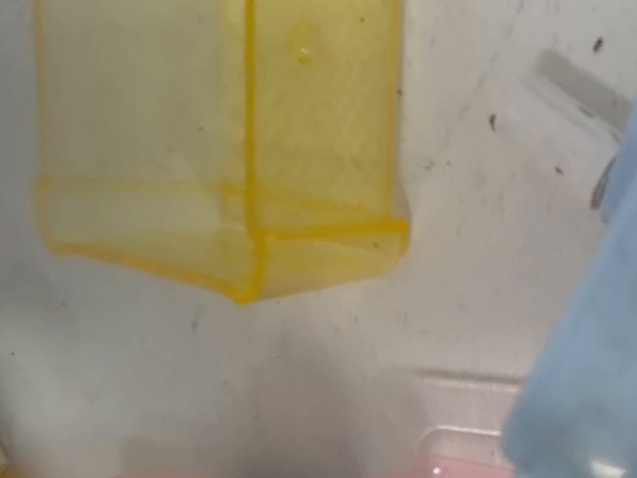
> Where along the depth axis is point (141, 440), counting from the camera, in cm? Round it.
18 centimetres
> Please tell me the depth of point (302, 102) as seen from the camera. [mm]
122 millimetres
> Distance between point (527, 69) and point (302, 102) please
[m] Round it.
0.04 metres
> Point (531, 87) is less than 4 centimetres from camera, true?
Nope
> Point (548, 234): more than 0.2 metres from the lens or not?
Nope
